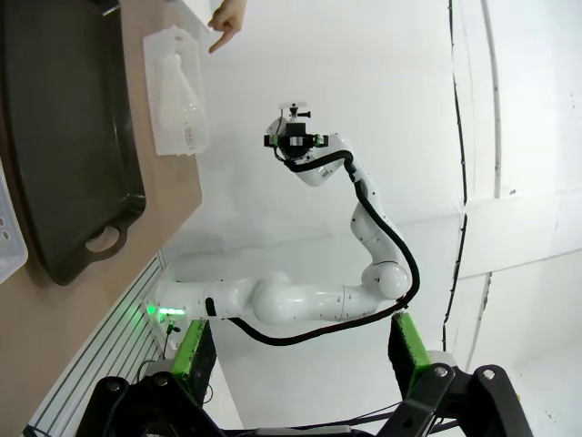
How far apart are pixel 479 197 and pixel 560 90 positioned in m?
0.898

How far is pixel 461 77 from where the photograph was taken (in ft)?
4.524

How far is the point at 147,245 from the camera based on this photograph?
583mm

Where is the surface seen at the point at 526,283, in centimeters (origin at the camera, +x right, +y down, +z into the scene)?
(159.5, 40.9, 180.4)

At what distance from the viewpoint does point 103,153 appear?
17.44 inches

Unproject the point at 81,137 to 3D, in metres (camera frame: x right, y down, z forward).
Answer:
(-0.291, -0.119, 0.385)

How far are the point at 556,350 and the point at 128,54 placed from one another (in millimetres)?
3425

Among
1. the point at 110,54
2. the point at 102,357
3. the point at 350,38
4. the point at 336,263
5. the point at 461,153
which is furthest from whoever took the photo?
the point at 336,263

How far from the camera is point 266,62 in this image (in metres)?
1.408

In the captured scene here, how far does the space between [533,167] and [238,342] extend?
2021 mm

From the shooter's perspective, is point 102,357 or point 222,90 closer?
point 102,357

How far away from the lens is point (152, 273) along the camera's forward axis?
0.910 meters

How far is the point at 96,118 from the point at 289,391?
2062mm

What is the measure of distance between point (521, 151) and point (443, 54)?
27.72 inches

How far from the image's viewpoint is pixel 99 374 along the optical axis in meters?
0.544

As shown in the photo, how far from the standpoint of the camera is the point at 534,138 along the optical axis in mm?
1469

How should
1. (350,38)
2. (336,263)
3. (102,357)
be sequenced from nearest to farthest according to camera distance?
(102,357)
(350,38)
(336,263)

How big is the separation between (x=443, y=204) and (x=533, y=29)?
119.7cm

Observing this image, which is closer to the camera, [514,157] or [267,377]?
[514,157]

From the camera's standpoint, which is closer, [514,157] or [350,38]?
[350,38]

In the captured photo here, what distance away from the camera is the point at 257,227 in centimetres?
174.3

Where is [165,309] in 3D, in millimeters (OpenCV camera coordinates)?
(-360, 247, 879)

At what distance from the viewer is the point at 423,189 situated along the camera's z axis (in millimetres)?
1590
